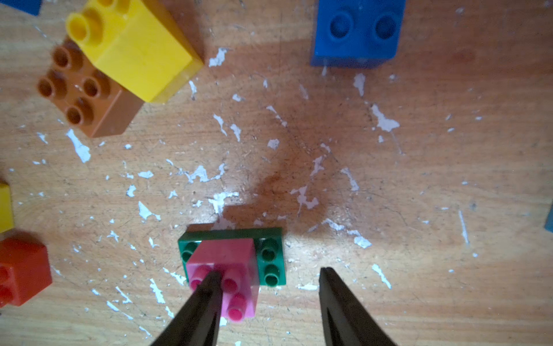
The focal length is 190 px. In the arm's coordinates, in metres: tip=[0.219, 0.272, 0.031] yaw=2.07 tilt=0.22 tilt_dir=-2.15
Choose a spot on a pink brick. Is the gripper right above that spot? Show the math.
Pink brick: pixel (223, 255)
Going straight down, the gripper lands at: (273, 262)
Offset right in the image ≈ -0.024 m
Offset up in the image ≈ 0.008 m
Image right, in the arm's axes = (cos(yaw), sin(yaw)) = (cos(2.07), sin(2.07)) = (-0.479, 0.878)
Image up, in the arm's axes = (-sin(yaw), cos(yaw)) = (-0.878, -0.479)
Move = offset right × image right + offset up × image up = -0.024 × (-0.479, 0.878) + 0.008 × (-0.878, -0.479) = (0.004, -0.025) m
Target = tip + move = (0.219, 0.272) + (0.004, -0.025) = (0.223, 0.247) m
Length of the move = √(0.004² + (-0.025)²) = 0.025 m
Lined up (within 0.02 m)? 0.025 ≥ 0.02, so no
